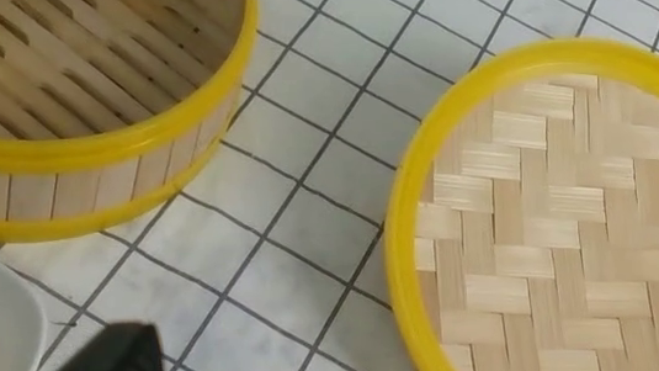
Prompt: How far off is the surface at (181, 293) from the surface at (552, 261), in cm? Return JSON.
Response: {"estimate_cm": 18.2}

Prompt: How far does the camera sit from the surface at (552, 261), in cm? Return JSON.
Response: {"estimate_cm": 55.5}

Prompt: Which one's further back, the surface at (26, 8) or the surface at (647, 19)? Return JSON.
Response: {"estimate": "surface at (647, 19)"}

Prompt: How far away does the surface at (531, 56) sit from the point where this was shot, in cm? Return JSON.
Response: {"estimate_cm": 56.1}

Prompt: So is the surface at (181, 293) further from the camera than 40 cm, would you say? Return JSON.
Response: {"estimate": true}

